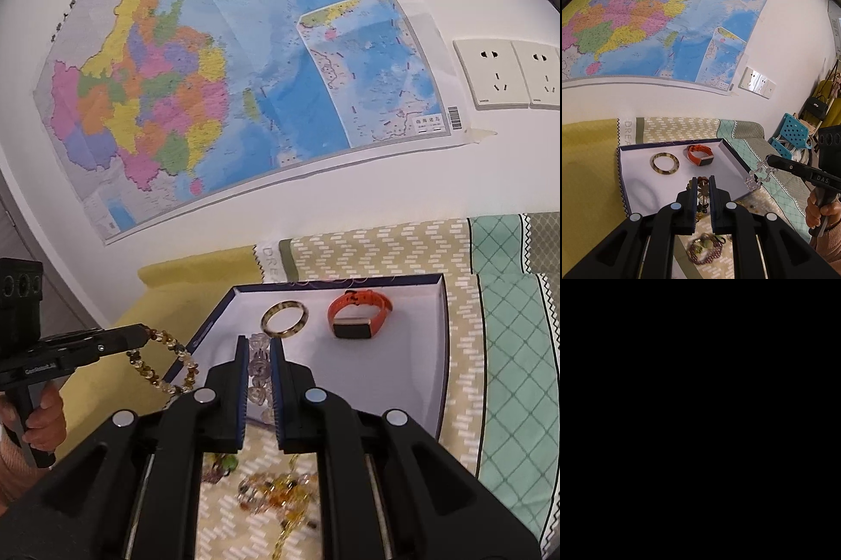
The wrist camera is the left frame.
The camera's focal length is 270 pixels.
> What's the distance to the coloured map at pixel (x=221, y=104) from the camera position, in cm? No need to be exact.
around 32 centimeters
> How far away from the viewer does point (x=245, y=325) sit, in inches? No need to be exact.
around 14 inches
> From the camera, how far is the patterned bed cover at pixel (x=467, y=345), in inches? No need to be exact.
around 8 inches
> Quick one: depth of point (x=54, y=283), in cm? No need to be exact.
around 109 centimeters
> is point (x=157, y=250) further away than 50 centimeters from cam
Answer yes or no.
yes
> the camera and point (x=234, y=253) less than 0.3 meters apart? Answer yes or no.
no
